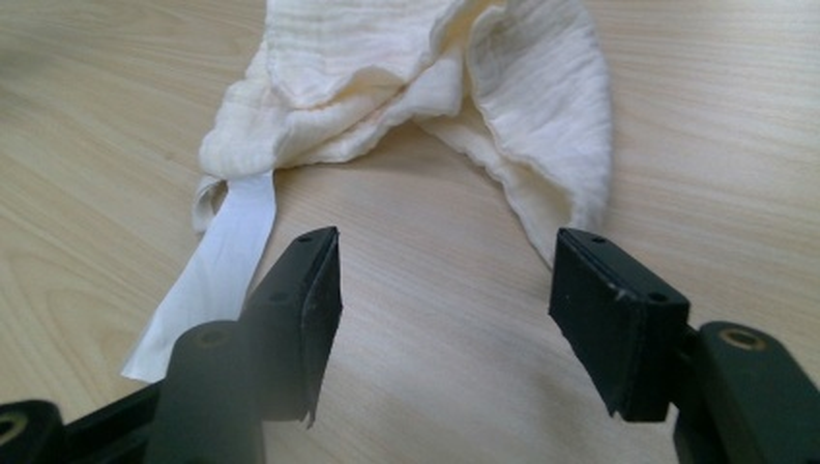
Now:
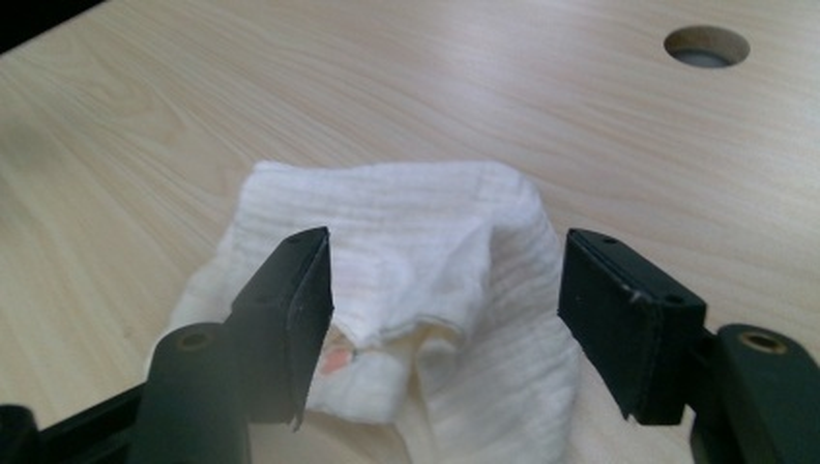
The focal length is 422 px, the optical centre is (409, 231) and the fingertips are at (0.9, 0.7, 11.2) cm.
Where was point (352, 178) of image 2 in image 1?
out of view
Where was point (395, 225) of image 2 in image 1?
[417, 8]
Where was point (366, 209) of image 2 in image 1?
[389, 2]
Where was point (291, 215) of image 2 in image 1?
[320, 10]
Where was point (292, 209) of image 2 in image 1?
[321, 5]
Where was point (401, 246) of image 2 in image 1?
[427, 24]
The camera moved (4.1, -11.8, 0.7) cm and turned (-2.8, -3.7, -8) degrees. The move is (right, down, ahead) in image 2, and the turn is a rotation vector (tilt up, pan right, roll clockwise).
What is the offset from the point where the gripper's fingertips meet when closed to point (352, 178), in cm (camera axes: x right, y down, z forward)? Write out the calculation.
Same point in image 1: out of view, so can't triangulate
Depth ≈ 21.2 cm
Right of the camera = (x - centre x) × depth / focal length = (352 - 409) × 21.2 / 422 = -2.9 cm
Down from the camera = (y - centre y) × depth / focal length = (178 - 231) × 21.2 / 422 = -2.7 cm
Offset = (right, down, depth) - fingertips = (-2.9, -2.7, 21.2) - (0.9, 0.7, 11.2) = (-3.8, -3.4, 10.0) cm
Would closing now pinch that exact spot? no
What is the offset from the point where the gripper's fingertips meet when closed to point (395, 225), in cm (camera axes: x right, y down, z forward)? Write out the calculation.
Same point in image 1: (417, 8)
Lens distortion: small
Without the rotation = (417, 8) rotated by (2.8, 3.7, 8) degrees = (478, -15)
Parallax in y = -15 - 225 = -240 px
Pixels from centre = -15 - 231 = -246 px
Depth = (focal length × move down - pixels from centre × move ahead) / parallax = (422 × (-11.8) - (-246) × 0.7) / (-240) = (-4979.6 - (-172.2)) / (-240) = -4807.4 / (-240) = 20.0 cm
Right of the camera = (x - centre x) × depth / focal length = (395 - 409) × 20.0 / 422 = -0.7 cm
Down from the camera = (y - centre y) × depth / focal length = (225 - 231) × 20.0 / 422 = -0.3 cm
Offset = (right, down, depth) - fingertips = (-0.7, -0.3, 20.0) - (0.9, 0.7, 11.2) = (-1.6, -1.0, 8.8) cm
Would closing now pinch that exact spot? no
